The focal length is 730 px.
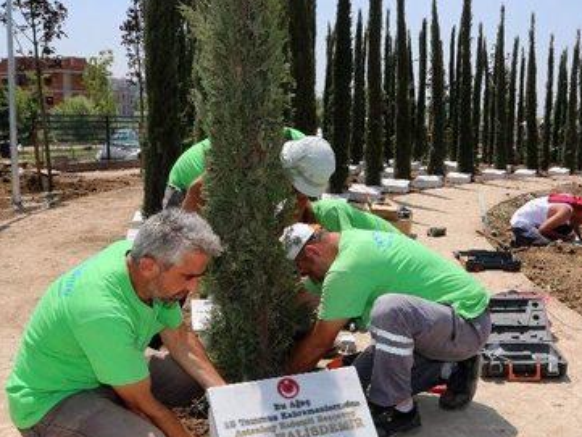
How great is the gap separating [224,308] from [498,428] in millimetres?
1624

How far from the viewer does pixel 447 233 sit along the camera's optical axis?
34.8 ft

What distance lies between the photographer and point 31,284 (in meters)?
7.18

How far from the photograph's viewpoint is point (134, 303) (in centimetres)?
310

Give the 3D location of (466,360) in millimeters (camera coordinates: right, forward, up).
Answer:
(999, 4073, -808)

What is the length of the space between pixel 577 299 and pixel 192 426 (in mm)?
4263

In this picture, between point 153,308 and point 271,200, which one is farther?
point 271,200

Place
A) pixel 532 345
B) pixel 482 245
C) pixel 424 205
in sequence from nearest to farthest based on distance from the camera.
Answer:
pixel 532 345 → pixel 482 245 → pixel 424 205

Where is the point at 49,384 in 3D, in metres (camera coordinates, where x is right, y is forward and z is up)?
(-1.01, 3.18, -0.70)

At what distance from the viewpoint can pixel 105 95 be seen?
5057 cm

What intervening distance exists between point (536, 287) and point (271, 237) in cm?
414

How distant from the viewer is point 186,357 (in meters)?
3.51

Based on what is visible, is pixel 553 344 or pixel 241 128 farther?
pixel 553 344

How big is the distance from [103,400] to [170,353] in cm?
59

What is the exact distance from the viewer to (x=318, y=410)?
3331 mm

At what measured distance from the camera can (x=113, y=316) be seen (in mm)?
2924

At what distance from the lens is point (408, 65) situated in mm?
19213

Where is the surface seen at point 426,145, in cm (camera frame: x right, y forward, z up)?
(456, 2450, 244)

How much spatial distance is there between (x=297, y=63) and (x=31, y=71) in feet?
26.0

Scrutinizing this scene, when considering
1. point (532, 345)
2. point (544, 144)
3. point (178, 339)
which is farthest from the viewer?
point (544, 144)

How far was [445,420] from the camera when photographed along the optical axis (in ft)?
13.2

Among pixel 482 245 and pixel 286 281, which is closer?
pixel 286 281

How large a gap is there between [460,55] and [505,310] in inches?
737
